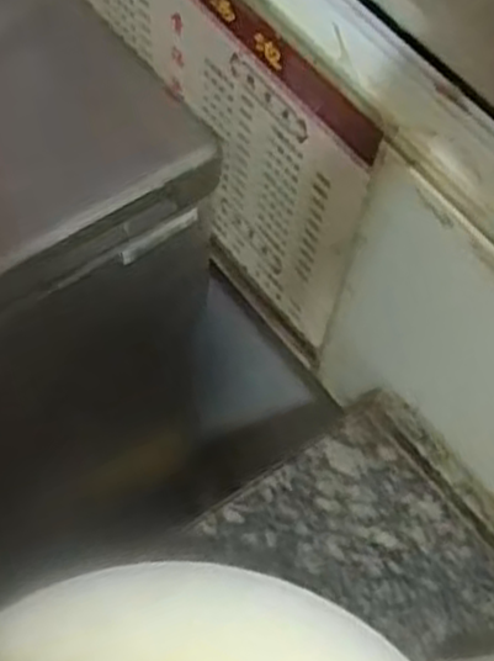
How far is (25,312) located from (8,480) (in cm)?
24.3

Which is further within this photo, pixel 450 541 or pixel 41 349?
pixel 41 349

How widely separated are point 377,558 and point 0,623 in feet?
0.92

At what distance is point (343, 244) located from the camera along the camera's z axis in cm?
69.6

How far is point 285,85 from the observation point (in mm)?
640

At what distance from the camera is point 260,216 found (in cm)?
77.9

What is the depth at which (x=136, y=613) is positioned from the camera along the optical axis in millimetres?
554

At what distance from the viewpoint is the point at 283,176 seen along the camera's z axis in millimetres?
711

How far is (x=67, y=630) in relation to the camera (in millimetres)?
544

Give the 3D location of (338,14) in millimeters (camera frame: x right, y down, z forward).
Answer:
(57, -203, 634)

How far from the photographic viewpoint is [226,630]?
0.56 metres

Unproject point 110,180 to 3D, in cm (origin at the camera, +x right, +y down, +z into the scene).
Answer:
(-10.6, -11.4, 72.7)

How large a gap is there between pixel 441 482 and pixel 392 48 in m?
0.30

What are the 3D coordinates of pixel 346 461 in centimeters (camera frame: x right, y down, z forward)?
(7.6, 10.1, 72.3)

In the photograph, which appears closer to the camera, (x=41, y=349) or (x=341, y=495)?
(x=341, y=495)

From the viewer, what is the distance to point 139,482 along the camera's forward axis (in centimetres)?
118.5

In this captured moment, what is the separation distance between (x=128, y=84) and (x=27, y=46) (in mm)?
99

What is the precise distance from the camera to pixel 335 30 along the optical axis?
0.62 m

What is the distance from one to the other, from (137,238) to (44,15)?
23.1 cm

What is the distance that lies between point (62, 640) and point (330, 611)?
0.16m
